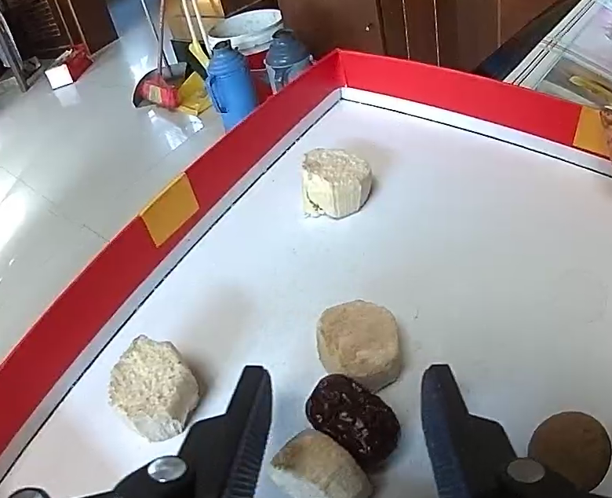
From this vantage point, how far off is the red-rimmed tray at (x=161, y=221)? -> 17.2 cm
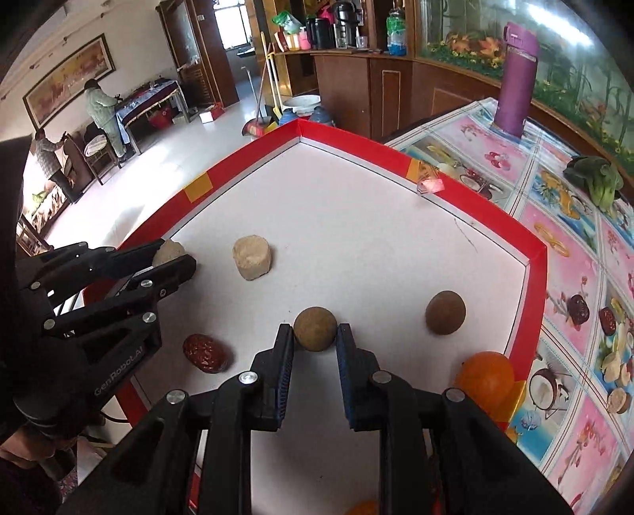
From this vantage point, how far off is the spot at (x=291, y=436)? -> 10.2 cm
